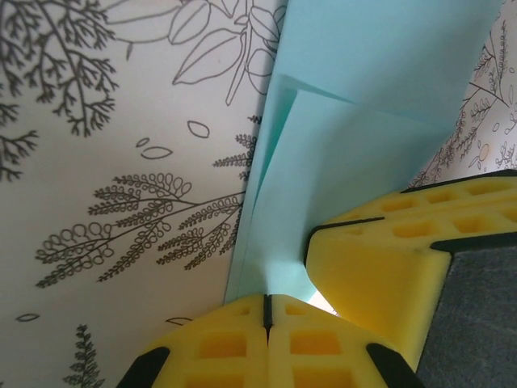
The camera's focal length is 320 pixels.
Operator: Tell me the horizontal and vertical moves to align the end effector with the folded turquoise paper seen at column 380, row 73.
Robot: 3.4 centimetres right and 6.3 centimetres up, then it's aligned.
Operator: How far does the arm still need to advance before the fingertips are even with the folded turquoise paper seen at column 380, row 73?
Robot: Looks like 3.2 centimetres.
